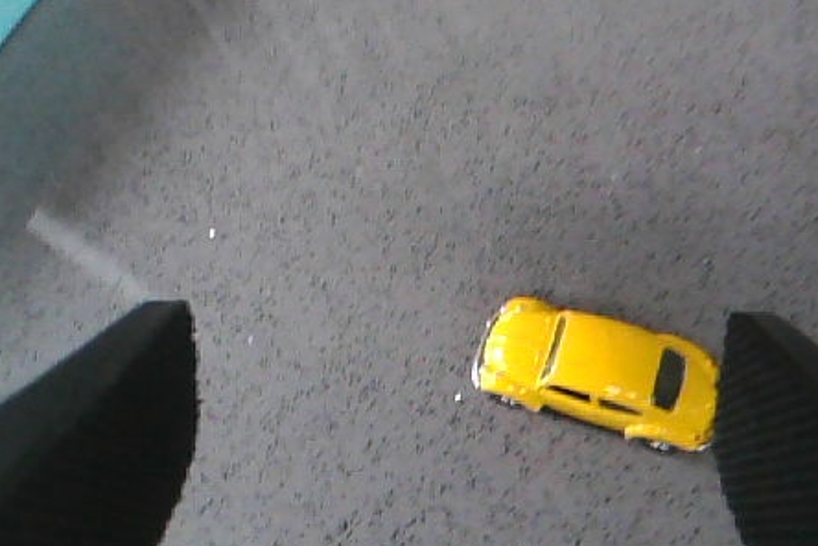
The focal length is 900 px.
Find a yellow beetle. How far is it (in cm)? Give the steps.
Position in the image: (623, 377)
Edges: (586, 422), (616, 319)
Apparent span = sqrt((616 - 586)^2 + (422 - 319)^2) = 107 px
Actual span ≈ 4.6 cm
Depth = focal length * actual span / apparent span = 900 * 4.6 / 107 = 38.7 cm
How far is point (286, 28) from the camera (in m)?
0.605
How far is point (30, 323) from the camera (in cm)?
52.2
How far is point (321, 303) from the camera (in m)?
0.479
